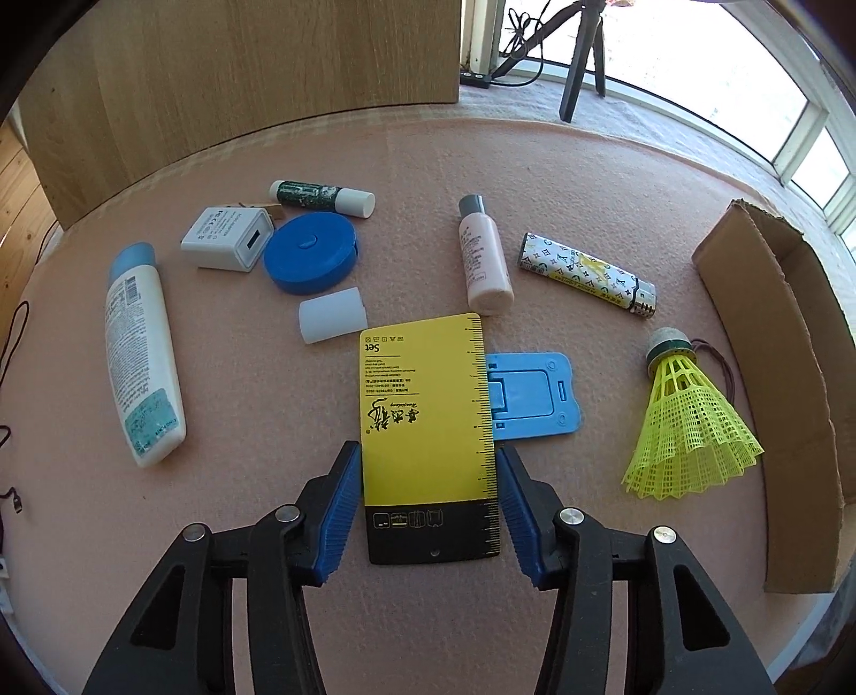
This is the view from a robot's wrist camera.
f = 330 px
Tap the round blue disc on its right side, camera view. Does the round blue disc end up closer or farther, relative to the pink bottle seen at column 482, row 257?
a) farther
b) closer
a
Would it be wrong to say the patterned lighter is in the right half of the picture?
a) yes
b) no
b
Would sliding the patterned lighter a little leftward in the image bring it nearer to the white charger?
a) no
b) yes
b
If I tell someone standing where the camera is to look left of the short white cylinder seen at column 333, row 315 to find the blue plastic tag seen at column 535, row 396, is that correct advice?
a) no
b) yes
a
